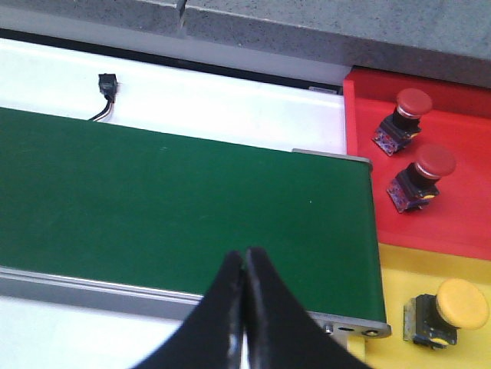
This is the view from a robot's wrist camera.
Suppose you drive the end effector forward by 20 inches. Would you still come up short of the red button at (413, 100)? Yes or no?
No.

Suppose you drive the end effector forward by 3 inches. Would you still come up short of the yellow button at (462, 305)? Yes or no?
Yes.

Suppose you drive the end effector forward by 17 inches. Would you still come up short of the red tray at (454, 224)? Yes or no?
No.

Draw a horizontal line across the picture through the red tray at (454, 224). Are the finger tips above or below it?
Below.

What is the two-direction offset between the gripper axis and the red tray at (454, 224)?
Right by 8.8 inches and down by 4.8 inches.

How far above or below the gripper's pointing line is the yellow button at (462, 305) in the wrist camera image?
Down by 4.6 inches.

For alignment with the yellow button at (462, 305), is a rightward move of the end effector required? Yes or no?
Yes.

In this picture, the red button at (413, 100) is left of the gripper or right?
Right.

